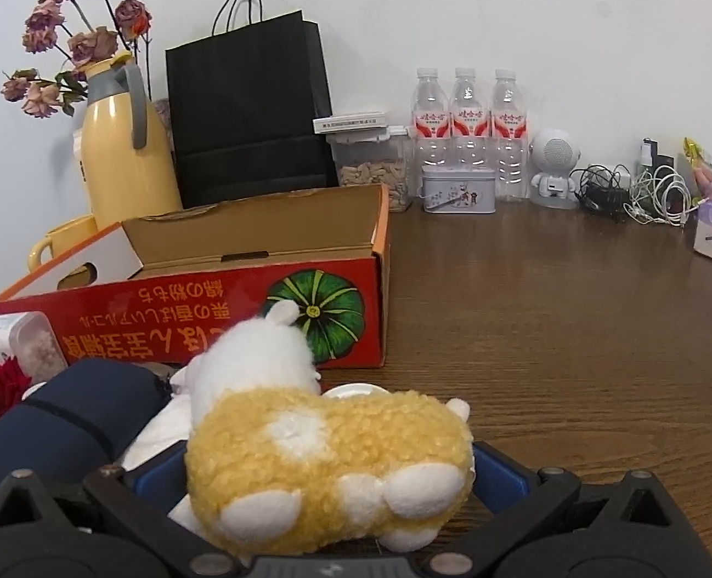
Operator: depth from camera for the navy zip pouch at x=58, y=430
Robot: Roughly 14.2 cm.
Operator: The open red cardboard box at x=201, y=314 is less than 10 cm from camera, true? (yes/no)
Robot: No
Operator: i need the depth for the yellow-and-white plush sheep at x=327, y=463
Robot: Roughly 11.2 cm.
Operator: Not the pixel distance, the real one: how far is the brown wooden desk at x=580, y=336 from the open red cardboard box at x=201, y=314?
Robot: About 25.1 cm apart.
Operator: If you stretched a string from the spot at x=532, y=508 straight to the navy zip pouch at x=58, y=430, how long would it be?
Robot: 18.8 cm or so.
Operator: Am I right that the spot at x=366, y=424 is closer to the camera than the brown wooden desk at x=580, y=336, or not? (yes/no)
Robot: Yes
